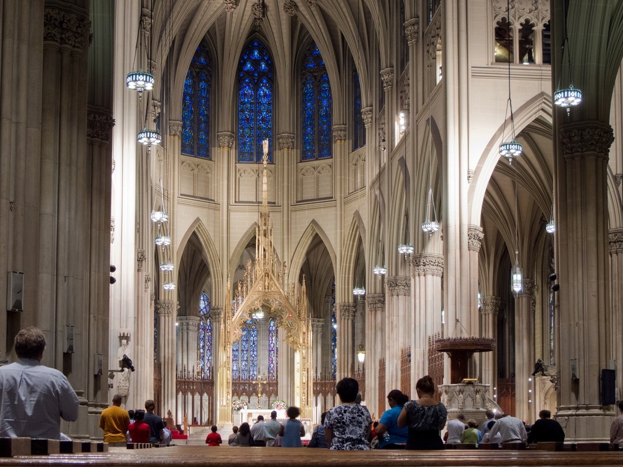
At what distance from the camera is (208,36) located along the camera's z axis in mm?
48319

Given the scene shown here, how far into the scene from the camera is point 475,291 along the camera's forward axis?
28264 millimetres

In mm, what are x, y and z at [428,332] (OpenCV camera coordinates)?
(3682, 3125, 33066)

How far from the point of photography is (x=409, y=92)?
3591 centimetres

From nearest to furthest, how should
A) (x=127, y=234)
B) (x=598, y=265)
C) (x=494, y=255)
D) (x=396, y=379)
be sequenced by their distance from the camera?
(x=598, y=265) < (x=127, y=234) < (x=396, y=379) < (x=494, y=255)

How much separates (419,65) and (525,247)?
953 cm

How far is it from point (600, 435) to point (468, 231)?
34.7ft

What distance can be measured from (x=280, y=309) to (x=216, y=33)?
47.1 ft

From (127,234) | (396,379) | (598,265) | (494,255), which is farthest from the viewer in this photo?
(494,255)

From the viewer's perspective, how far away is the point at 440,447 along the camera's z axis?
9780 millimetres

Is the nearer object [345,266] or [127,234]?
[127,234]

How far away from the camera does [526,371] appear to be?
4009 centimetres

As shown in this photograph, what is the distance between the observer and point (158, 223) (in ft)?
133

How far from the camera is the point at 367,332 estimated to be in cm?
4261

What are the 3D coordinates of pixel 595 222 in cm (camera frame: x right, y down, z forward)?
(542, -21, 2004)

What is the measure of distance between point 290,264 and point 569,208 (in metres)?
27.7

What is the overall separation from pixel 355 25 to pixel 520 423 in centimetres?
2986

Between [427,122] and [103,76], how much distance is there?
16.0 m

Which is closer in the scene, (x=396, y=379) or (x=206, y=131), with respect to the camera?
(x=396, y=379)

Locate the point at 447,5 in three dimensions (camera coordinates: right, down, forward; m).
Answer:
(3.81, -6.40, 29.52)

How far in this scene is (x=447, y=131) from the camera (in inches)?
1141

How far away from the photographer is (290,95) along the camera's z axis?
48.4 metres
